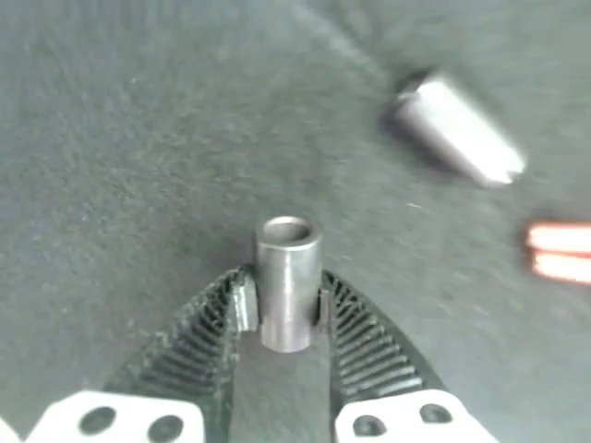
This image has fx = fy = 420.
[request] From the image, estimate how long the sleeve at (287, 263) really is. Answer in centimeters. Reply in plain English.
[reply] Physically, the sleeve at (287, 263) is about 4.1 cm in length.
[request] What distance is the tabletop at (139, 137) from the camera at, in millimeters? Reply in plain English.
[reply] From the viewpoint of this photo, the tabletop at (139, 137) is 146 mm away.
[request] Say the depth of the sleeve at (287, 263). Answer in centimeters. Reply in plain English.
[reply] From the viewpoint of this photo, the sleeve at (287, 263) is 11.5 cm away.
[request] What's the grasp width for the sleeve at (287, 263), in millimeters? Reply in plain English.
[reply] The breadth of the sleeve at (287, 263) is about 18 mm.
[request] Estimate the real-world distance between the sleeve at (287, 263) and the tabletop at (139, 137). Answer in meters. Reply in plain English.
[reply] The straight-line distance between the sleeve at (287, 263) and the tabletop at (139, 137) is 0.072 m.
